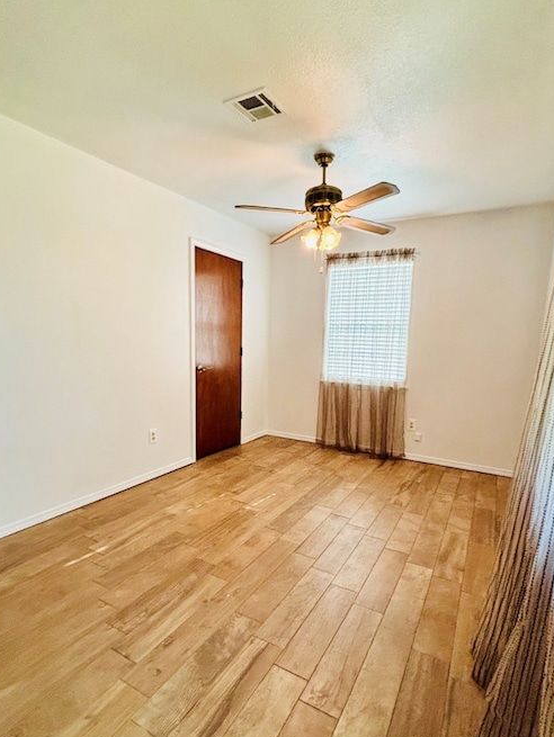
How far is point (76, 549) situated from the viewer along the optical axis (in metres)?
2.09

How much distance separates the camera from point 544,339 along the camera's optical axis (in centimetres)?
147

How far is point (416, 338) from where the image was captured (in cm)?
387

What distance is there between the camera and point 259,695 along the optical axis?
1211 mm

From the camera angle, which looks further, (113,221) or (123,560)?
(113,221)

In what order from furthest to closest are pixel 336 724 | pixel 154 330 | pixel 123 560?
pixel 154 330
pixel 123 560
pixel 336 724

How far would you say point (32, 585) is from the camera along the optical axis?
1765 millimetres

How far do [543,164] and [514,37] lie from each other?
1341mm

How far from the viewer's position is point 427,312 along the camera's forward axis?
12.5 ft

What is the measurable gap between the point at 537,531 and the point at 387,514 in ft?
5.71

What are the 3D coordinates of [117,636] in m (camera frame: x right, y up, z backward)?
(-0.70, -1.18, -1.46)

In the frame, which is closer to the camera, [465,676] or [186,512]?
[465,676]

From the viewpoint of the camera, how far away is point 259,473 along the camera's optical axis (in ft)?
11.3

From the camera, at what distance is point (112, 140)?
248cm

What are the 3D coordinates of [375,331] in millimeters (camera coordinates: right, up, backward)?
(1097, 373, -4069)

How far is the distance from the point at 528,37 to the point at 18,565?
3505 mm

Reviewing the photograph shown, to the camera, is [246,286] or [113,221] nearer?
[113,221]

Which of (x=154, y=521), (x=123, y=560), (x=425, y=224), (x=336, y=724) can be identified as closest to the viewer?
(x=336, y=724)

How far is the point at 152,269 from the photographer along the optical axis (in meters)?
3.19

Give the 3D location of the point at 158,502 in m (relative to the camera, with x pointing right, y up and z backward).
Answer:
(-0.94, -1.08, -2.75)

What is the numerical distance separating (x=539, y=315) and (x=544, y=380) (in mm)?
2605

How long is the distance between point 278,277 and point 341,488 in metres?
2.77

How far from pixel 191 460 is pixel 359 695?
8.95 ft
